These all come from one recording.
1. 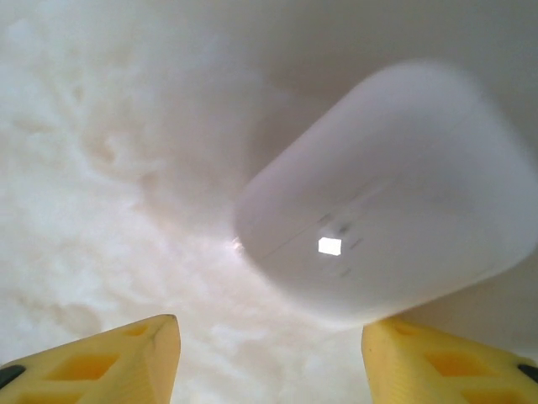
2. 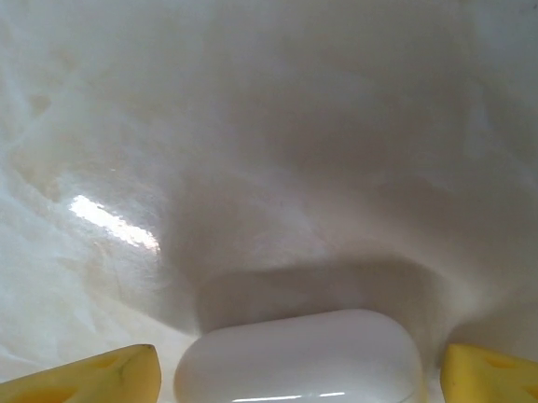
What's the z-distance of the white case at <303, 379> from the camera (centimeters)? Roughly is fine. around 8cm
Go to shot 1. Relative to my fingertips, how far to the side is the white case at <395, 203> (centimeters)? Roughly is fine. 3cm right
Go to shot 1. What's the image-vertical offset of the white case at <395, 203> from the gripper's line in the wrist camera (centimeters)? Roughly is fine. 4cm up
